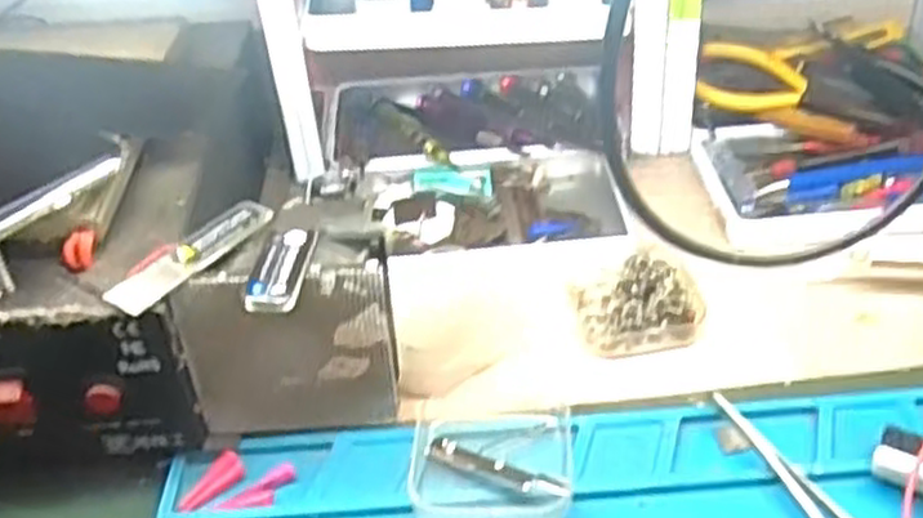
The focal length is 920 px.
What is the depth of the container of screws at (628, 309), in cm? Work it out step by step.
Endpoints: (581, 337), (694, 281)
Real size ≈ 6.2 cm
Size in pixels = √((694 − 581)² + (337 − 281)²) = 126 px
Distance = focal length × real size ÷ size in pixels = 920 × 6.2 ÷ 126 = 45.3 cm
